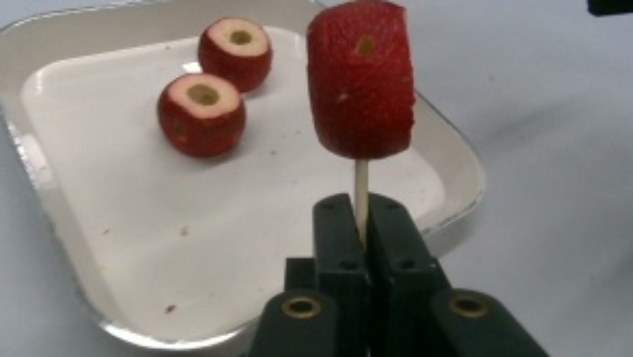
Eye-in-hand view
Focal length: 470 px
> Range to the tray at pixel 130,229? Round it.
Close to 15 cm.
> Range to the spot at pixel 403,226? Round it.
Close to 9 cm.
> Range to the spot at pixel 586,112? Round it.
Close to 27 cm.
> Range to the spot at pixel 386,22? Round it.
Close to 7 cm.
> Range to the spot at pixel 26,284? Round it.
Close to 13 cm.
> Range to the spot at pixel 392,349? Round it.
Close to 7 cm.
